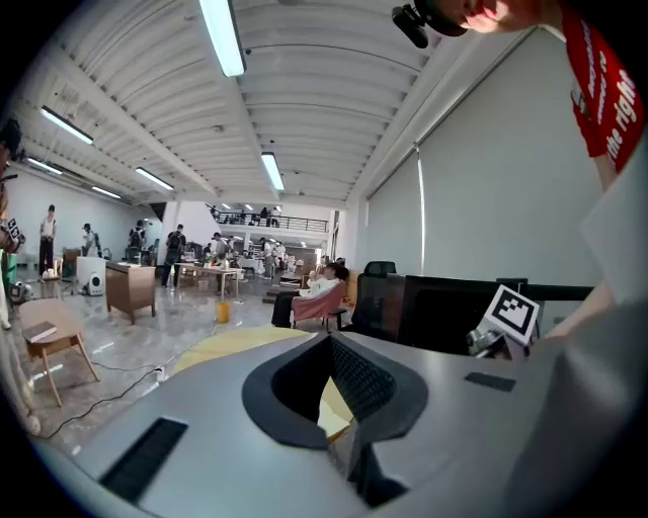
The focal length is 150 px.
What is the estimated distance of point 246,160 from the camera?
8.068 ft

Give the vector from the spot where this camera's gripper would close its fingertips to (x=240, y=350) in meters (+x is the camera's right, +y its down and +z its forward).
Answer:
(-0.324, 0.295, 0.362)

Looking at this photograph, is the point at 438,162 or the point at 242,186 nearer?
the point at 438,162

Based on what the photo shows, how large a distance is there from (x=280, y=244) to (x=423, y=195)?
3825 mm

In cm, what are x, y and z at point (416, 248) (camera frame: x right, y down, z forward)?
(100.1, -9.4, 154.3)

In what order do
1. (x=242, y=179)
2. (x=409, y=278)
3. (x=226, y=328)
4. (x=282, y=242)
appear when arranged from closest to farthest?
1. (x=409, y=278)
2. (x=226, y=328)
3. (x=242, y=179)
4. (x=282, y=242)

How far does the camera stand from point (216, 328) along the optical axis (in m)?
1.73

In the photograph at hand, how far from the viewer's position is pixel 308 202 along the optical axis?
3944 millimetres

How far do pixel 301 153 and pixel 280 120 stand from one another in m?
0.73

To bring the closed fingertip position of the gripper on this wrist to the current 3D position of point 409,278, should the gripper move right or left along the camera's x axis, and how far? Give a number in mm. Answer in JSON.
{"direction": "right", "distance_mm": 205}

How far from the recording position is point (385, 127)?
159.8cm

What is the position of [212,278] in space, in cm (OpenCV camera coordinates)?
(-298.7, 57.6, 346.7)

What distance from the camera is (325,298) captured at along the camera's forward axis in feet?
6.62

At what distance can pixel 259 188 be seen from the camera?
367.3 cm

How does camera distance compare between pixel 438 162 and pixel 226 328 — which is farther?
pixel 226 328

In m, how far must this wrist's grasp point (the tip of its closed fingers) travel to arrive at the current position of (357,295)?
1.62

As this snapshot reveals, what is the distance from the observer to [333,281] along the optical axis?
2.18 m

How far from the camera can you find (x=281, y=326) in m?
1.99

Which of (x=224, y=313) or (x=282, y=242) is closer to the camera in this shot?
(x=224, y=313)

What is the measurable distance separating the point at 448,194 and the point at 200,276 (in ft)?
16.75

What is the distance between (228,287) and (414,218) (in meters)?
3.89

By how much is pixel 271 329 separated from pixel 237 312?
7.481 feet

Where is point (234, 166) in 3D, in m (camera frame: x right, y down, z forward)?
(-1.889, -1.877, 2.619)

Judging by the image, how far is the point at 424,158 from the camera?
1.35 metres

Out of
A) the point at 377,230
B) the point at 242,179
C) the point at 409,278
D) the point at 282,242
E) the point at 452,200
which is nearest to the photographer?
the point at 409,278

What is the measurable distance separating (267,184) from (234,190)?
1.34m

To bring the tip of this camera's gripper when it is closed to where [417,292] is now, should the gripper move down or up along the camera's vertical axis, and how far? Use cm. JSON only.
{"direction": "down", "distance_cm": 3.8}
